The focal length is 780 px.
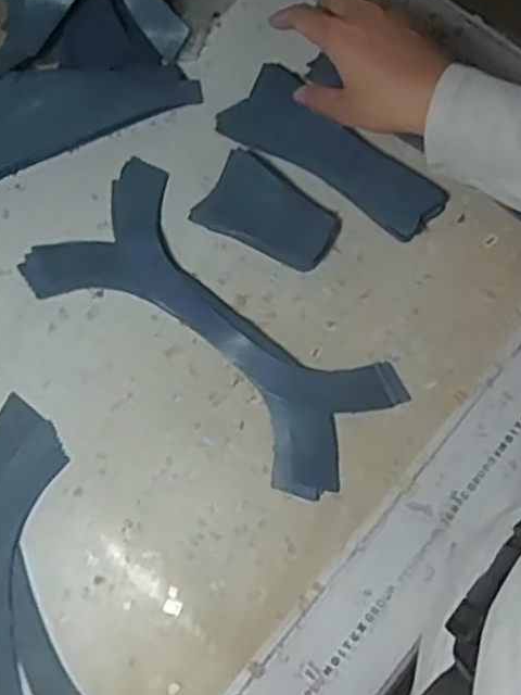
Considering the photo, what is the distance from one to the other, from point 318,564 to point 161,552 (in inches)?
3.77

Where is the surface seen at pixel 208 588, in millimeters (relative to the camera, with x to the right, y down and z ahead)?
(-29, 142, 485)

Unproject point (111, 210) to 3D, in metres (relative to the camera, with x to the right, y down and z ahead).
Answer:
(-0.104, -0.097, 0.556)

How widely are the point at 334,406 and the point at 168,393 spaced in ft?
0.353

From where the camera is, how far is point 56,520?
0.501 meters

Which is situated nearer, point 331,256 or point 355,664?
point 355,664

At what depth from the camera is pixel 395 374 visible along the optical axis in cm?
50.6

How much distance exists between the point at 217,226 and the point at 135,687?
11.31 inches

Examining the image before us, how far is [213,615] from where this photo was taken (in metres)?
0.480

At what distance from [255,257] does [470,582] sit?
0.257 metres

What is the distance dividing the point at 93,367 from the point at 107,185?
0.434 ft

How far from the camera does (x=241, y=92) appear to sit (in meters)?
0.566

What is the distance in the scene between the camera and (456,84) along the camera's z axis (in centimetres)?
40.8

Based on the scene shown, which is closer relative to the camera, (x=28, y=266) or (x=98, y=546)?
(x=98, y=546)

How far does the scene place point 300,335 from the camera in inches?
20.38

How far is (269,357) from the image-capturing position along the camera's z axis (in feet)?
1.667

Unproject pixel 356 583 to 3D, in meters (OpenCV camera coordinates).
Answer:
(0.058, 0.140, 0.475)

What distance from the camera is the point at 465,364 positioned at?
1.660ft

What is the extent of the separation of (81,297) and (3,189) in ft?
0.332

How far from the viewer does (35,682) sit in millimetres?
479

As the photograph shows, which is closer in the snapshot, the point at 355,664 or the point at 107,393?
the point at 355,664
